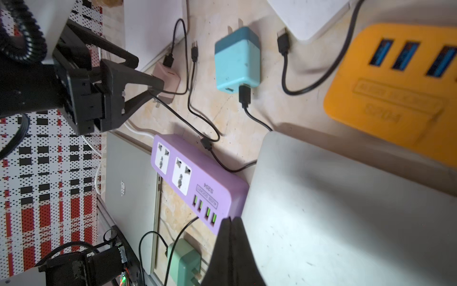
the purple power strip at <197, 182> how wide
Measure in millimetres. ~60 millimetres
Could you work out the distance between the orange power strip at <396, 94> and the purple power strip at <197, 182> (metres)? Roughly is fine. ~0.17 metres
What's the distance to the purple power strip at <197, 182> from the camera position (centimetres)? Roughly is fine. ~18 centimetres
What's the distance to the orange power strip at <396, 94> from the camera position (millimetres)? ~80 millimetres
